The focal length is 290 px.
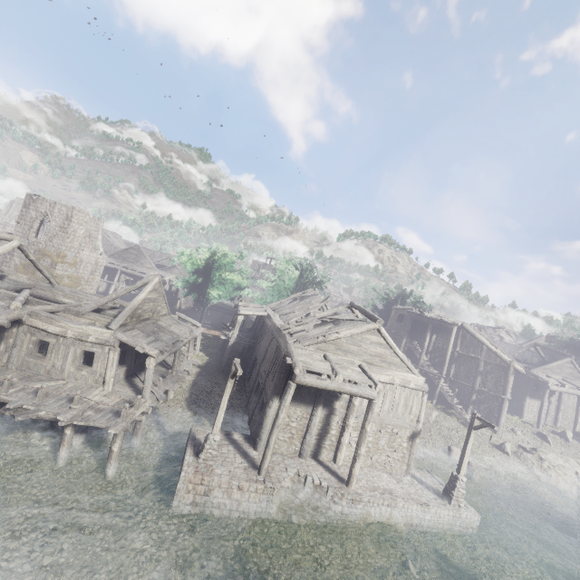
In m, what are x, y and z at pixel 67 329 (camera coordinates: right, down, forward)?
(-11.63, 2.06, 15.16)

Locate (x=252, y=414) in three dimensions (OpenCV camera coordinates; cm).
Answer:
(-232, 768, 1788)

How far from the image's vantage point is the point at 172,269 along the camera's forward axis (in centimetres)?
5772

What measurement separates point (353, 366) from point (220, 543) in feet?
32.5

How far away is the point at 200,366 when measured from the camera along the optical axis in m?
24.6

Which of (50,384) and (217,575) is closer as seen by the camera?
(217,575)

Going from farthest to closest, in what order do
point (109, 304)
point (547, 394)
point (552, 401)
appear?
1. point (552, 401)
2. point (547, 394)
3. point (109, 304)

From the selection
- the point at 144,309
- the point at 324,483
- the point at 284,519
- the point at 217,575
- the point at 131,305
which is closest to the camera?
the point at 217,575

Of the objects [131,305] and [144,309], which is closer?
[131,305]

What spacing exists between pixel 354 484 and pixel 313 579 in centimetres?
472

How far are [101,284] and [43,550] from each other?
40557mm

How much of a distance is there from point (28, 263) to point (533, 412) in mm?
56746

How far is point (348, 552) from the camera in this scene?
1221 cm

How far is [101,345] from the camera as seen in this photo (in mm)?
15273

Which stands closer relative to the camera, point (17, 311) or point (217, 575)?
point (217, 575)

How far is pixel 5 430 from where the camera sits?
45.2 ft

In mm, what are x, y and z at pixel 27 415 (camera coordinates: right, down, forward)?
(-11082, 5302, 12250)

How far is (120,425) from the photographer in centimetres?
1274

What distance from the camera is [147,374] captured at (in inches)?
606

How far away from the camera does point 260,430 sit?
15.5 meters

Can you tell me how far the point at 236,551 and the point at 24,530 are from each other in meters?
7.24

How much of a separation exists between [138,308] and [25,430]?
769cm

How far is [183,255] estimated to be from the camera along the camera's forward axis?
35.0m
